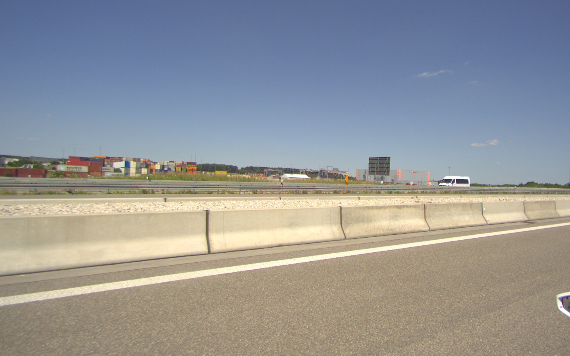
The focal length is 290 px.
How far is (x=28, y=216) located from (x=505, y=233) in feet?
37.0

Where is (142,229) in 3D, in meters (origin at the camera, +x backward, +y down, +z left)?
(-5.29, 0.86, 2.61)

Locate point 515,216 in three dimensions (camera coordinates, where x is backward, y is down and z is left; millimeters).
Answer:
(-12418, 1497, -9709)

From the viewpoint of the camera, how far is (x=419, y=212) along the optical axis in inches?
369

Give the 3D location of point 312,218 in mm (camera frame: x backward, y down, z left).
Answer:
(-7235, 919, -631)

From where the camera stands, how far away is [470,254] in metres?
6.13

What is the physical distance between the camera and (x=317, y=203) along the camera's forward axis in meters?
8.29

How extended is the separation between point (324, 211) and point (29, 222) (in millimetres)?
5734

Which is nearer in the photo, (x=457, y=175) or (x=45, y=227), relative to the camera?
(x=45, y=227)

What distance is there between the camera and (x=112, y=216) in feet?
16.5

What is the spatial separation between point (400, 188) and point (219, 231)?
39.4 metres

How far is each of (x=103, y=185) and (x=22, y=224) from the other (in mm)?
18395

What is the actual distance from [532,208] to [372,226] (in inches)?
420

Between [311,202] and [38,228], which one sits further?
[311,202]

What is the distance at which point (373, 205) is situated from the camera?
27.3ft

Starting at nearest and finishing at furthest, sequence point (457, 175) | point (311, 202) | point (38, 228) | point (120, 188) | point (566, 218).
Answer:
point (38, 228)
point (311, 202)
point (566, 218)
point (120, 188)
point (457, 175)

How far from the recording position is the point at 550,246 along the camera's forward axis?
23.2 ft

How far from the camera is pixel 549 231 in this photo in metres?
9.17

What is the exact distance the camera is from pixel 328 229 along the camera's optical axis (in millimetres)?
7395

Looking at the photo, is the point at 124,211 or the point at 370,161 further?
the point at 370,161

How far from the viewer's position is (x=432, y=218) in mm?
9658

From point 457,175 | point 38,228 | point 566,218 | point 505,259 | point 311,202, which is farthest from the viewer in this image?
point 457,175

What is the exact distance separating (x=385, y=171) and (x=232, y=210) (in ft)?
168
